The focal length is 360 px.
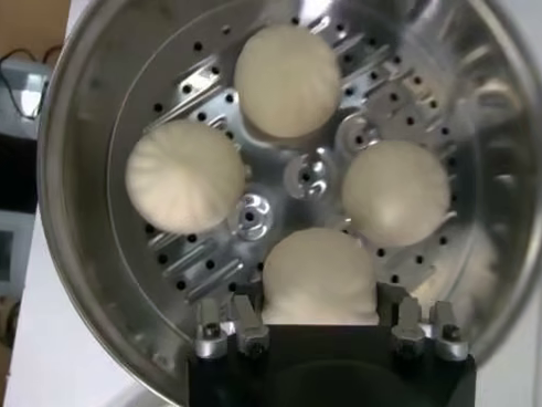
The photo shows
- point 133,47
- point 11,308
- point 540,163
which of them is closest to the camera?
point 540,163

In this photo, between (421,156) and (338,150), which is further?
(338,150)

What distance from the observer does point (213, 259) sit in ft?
0.868

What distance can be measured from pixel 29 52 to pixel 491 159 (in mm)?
1240

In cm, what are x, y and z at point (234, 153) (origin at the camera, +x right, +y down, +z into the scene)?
(-2.3, -3.2, 23.6)

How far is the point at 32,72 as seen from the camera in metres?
0.927

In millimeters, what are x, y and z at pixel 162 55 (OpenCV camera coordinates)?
(-76, -104, 263)

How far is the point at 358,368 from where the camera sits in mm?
134

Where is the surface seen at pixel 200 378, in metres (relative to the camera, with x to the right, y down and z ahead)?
(-0.026, 0.065, 0.137)

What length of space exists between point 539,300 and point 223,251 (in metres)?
0.409

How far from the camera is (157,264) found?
0.834 ft

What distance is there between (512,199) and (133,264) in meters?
0.254

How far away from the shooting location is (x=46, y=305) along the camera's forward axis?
0.407 meters

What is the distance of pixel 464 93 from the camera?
0.800 feet

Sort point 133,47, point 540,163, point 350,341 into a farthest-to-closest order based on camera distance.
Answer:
1. point 133,47
2. point 540,163
3. point 350,341

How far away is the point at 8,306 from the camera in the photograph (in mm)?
1042

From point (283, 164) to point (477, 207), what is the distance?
0.470ft

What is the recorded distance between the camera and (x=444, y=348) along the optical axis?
142 mm

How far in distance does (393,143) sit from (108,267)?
200 millimetres

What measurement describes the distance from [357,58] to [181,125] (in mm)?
141

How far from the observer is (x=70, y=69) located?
0.207 m

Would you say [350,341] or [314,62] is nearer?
[350,341]

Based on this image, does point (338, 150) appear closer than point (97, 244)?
No
